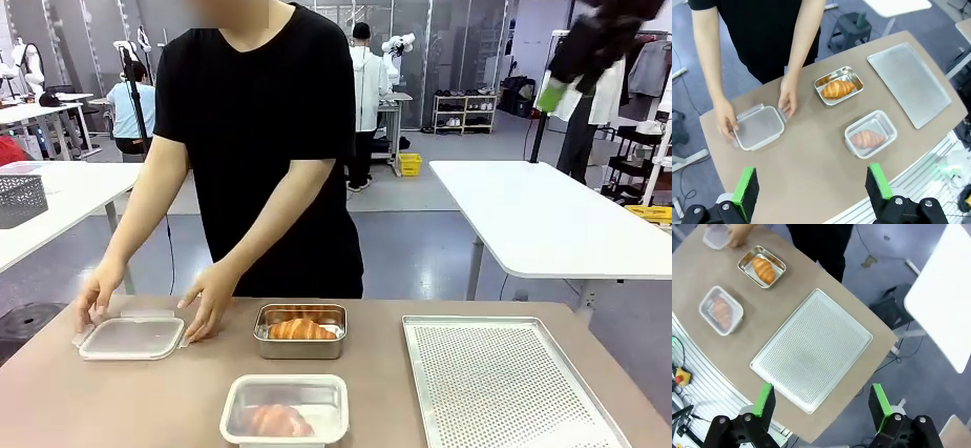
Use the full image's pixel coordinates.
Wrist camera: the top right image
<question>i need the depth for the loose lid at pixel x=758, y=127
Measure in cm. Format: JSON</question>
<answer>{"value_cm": 73.0}</answer>
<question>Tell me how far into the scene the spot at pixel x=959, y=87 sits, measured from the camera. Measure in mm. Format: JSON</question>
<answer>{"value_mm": 1940}</answer>
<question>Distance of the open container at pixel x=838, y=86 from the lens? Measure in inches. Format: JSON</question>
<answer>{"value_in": 30.7}</answer>
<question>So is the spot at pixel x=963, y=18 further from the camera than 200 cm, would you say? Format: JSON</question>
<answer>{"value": true}</answer>
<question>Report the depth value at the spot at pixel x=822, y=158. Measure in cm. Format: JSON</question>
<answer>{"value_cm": 71.6}</answer>
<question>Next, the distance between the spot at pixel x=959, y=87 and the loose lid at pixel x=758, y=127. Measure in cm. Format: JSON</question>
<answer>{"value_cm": 228.4}</answer>
